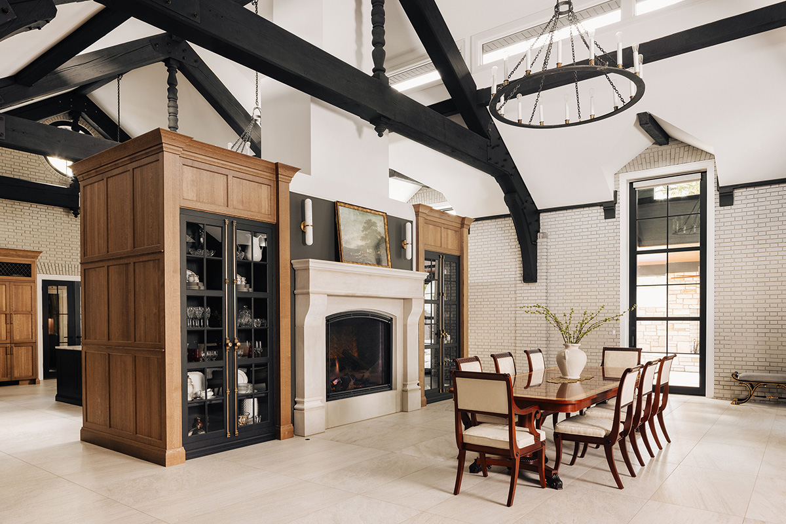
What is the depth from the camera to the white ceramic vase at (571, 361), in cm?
514.5
